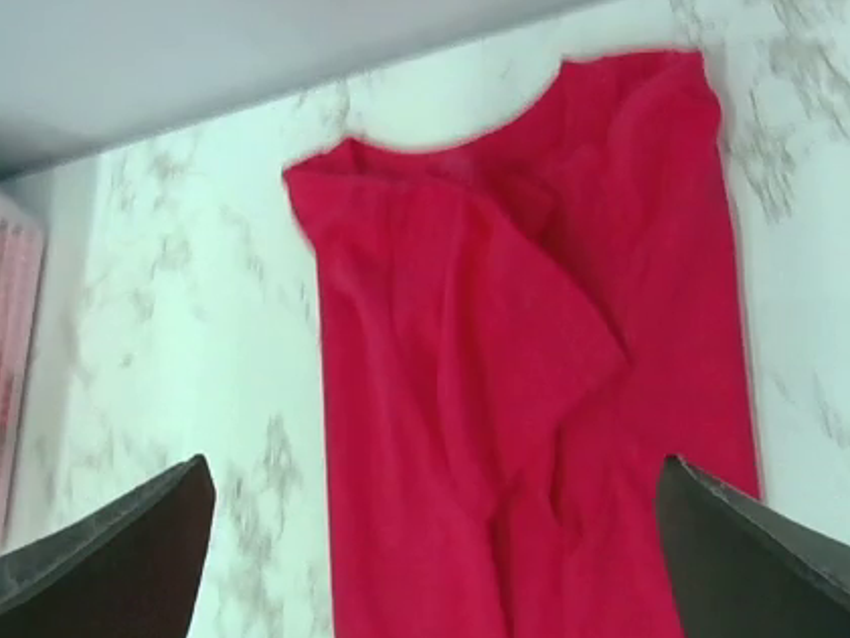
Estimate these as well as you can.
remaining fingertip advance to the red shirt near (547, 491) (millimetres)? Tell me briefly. Looks like 135 millimetres.
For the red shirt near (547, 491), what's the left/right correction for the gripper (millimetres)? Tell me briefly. Something like 57 millimetres right.
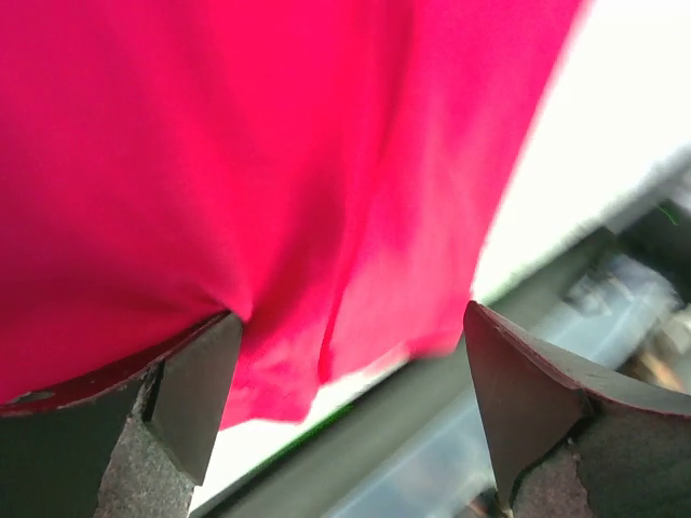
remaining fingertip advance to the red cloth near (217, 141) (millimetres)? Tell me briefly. Looks like 10 millimetres.
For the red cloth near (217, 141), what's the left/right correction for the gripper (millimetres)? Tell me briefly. Something like 32 millimetres left.
